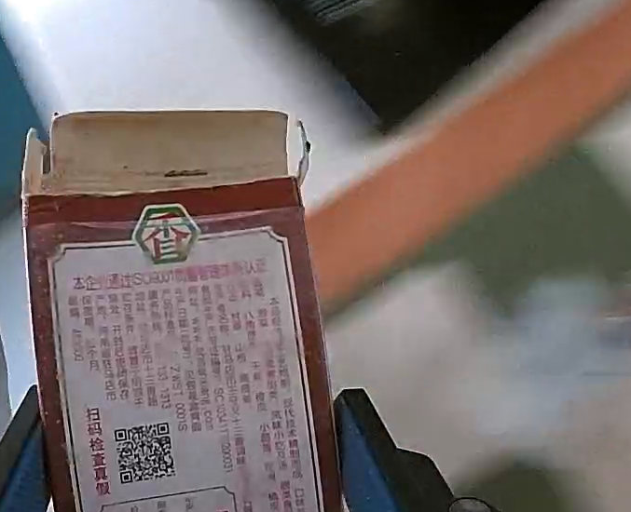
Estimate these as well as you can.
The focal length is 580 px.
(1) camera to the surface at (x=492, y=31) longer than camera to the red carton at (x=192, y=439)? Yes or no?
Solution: yes
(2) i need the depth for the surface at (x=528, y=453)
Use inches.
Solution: 6 in
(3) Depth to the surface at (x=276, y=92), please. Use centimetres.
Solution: 20 cm
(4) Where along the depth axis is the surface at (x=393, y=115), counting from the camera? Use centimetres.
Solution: 19 cm
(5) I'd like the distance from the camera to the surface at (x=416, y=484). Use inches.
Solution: 3 in
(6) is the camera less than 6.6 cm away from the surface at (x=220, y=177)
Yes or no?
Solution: no
